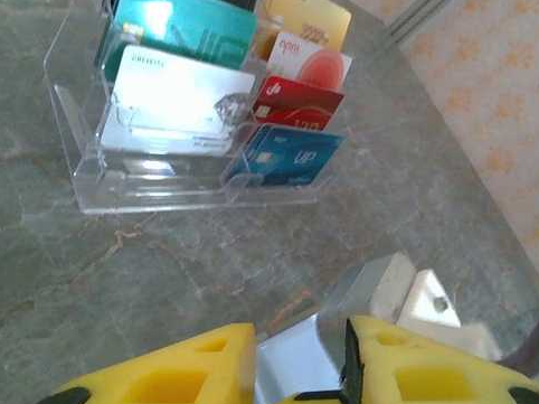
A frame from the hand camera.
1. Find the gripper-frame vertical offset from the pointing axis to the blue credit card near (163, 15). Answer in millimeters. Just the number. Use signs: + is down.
-49
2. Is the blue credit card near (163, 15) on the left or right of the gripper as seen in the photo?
left
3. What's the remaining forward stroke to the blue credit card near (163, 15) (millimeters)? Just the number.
167
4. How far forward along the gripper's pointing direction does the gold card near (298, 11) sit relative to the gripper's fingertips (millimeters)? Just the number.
254
